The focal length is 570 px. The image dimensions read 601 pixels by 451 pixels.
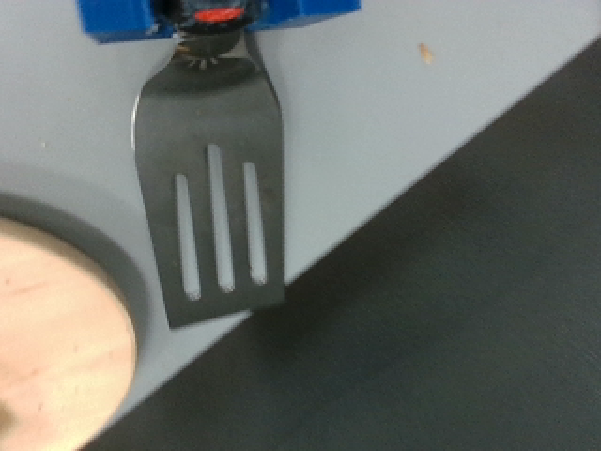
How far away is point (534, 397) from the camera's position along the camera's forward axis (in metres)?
0.290

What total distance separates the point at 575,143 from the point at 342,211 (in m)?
0.244

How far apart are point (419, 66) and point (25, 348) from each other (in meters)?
0.142

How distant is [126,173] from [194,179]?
0.019 meters

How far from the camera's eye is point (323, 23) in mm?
159

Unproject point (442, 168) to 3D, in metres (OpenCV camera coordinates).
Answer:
(0.099, -0.041, 0.429)

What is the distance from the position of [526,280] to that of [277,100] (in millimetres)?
229

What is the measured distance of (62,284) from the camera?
0.518 feet

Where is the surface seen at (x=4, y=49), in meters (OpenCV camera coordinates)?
(-0.073, -0.041, 0.138)

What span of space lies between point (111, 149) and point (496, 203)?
0.284 metres

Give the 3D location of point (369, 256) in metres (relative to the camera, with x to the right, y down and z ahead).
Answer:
(0.043, 0.024, 0.410)

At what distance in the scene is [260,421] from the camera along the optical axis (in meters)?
0.364

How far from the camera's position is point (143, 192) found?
16.9 cm

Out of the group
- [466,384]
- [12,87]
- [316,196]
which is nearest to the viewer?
[12,87]

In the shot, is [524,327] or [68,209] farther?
[524,327]

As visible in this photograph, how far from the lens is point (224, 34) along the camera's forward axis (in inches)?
5.17

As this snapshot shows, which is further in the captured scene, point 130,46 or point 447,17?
point 447,17

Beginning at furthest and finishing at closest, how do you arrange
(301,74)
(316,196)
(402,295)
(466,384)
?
(402,295) → (466,384) → (316,196) → (301,74)

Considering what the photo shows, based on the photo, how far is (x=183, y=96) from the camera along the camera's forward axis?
0.154 m

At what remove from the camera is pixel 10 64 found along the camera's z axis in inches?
5.51

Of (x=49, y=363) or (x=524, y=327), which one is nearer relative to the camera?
(x=49, y=363)

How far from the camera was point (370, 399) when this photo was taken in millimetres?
336

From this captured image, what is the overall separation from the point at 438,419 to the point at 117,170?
0.224 m
